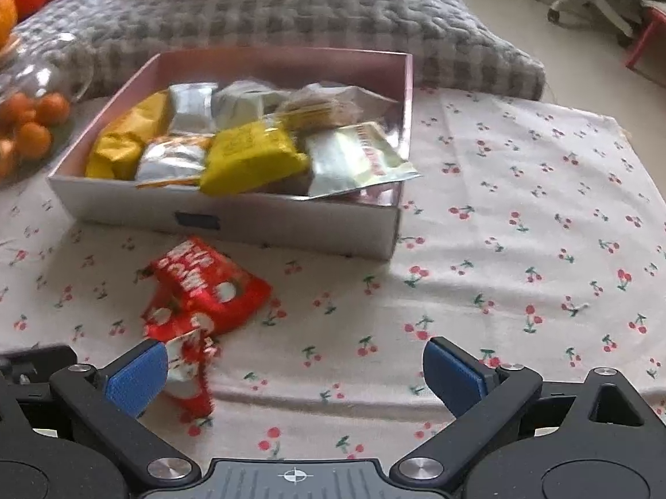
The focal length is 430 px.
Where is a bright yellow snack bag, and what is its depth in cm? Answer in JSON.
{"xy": [248, 156], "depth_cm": 23.8}
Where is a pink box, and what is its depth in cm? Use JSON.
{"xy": [360, 223], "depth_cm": 24.0}
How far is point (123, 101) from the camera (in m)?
0.355
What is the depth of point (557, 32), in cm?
122.0
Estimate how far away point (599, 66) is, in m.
1.053
